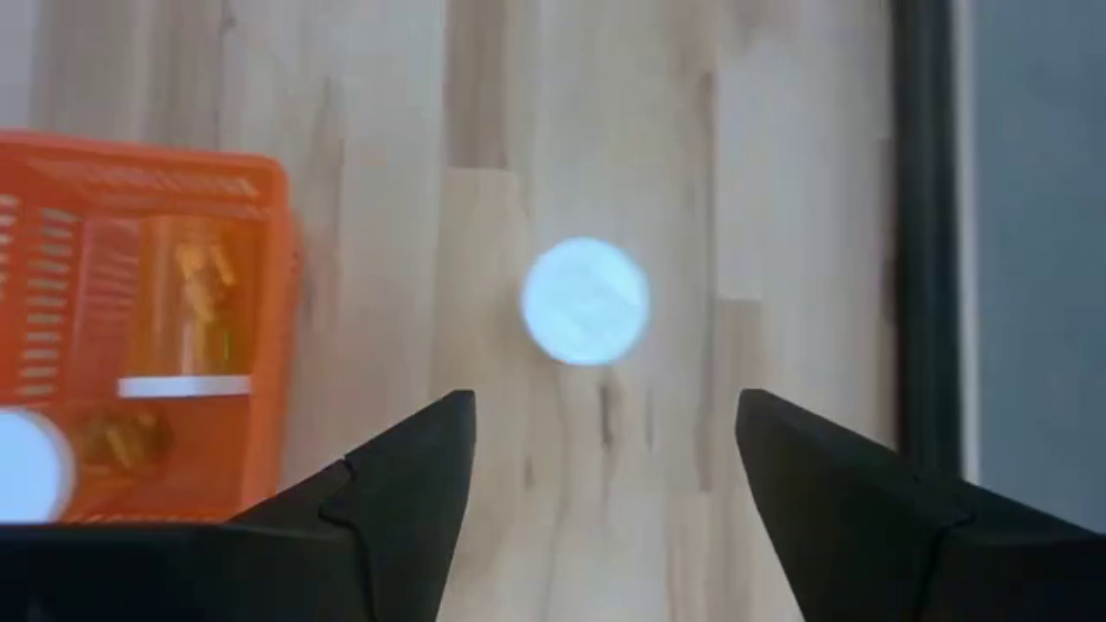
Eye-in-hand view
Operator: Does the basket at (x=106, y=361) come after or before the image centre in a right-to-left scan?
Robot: after
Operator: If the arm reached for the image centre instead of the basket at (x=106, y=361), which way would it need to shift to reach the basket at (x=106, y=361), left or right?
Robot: left
